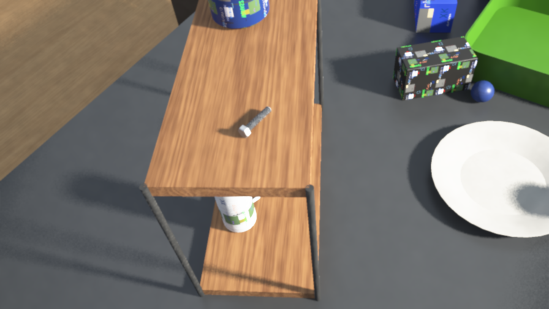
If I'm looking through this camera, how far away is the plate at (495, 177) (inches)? approx. 30.9 in
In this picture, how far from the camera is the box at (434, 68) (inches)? approx. 34.0 in
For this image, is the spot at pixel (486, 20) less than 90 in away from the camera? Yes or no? yes
